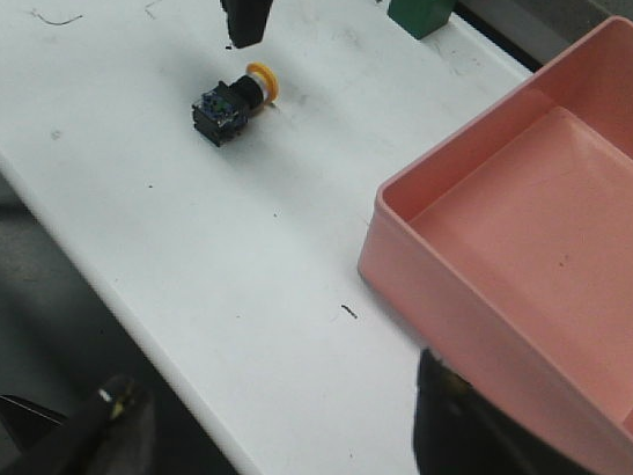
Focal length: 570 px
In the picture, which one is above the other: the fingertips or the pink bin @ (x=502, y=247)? the pink bin @ (x=502, y=247)
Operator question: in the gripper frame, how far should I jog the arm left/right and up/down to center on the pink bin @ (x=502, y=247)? 18.9 cm to the right and 8.9 cm down
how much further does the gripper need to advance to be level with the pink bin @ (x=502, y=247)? 35.4 cm
